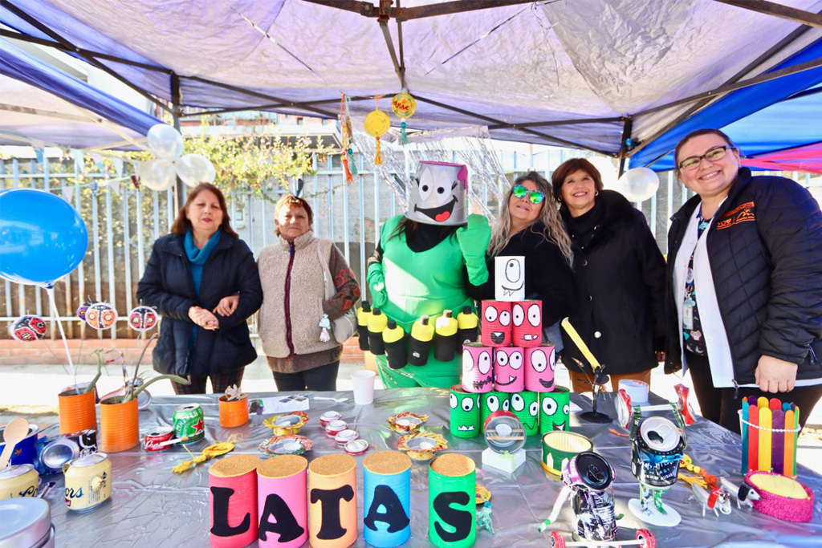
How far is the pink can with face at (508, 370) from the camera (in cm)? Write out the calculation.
Opposite edges: (508, 346), (508, 393)
Physical span ≈ 12.7 cm
Span in the image = 393 - 346 = 47 px
Focal length ≈ 430 px
Depth = focal length · physical span / span in the image = 430 · 12.7 / 47 = 116.2 cm
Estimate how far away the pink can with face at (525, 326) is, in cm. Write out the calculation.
Opposite edges: (526, 300), (527, 347)
Physical span ≈ 13.5 cm
Span in the image = √((527 - 526)² + (347 - 300)²) = 47 px
Depth = focal length · physical span / span in the image = 430 · 13.5 / 47 = 123.5 cm
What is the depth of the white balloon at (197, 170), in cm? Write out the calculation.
Opposite edges: (175, 170), (215, 170)
Physical span ≈ 29.3 cm
Span in the image = 215 - 175 = 40 px
Depth = focal length · physical span / span in the image = 430 · 29.3 / 40 = 315.0 cm
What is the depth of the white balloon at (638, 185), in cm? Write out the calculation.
Opposite edges: (617, 185), (659, 185)
Physical span ≈ 32.6 cm
Span in the image = 659 - 617 = 42 px
Depth = focal length · physical span / span in the image = 430 · 32.6 / 42 = 333.8 cm
